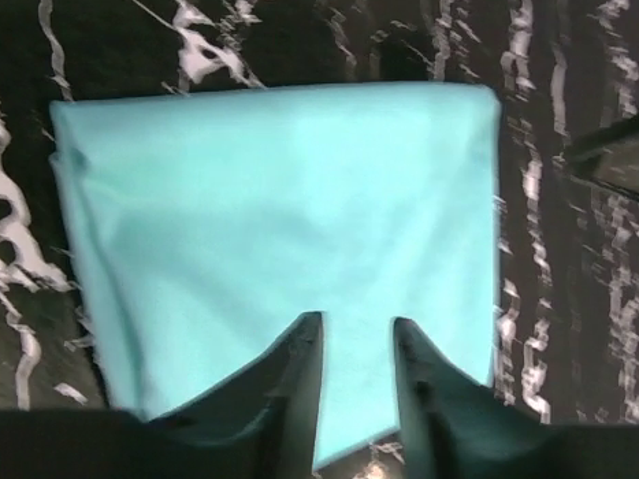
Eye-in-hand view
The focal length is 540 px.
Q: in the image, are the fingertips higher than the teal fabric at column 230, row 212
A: Nope
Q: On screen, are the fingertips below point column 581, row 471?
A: Nope
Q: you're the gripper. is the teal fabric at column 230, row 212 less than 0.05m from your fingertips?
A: Nope
